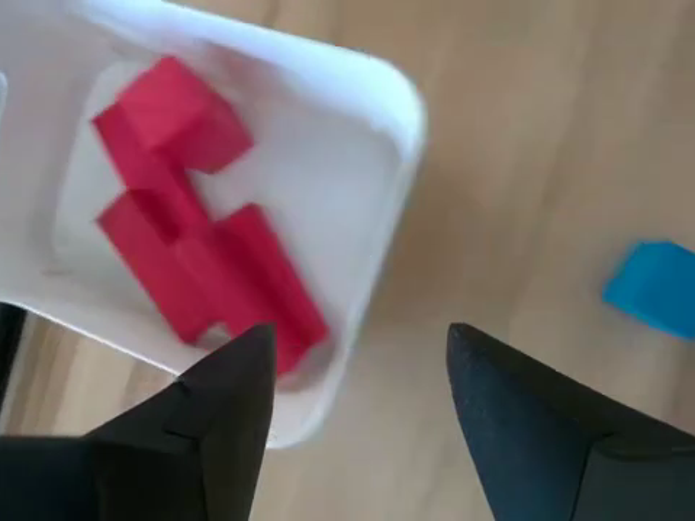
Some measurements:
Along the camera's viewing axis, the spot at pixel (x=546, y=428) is three inches out.
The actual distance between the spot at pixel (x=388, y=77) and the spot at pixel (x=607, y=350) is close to six inches.
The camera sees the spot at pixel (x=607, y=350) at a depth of nine inches.
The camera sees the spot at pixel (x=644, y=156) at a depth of nine inches.
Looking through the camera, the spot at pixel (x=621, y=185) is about nine inches away.
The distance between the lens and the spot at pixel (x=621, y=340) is nine inches.
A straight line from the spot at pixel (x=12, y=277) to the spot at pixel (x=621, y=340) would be twelve inches long.
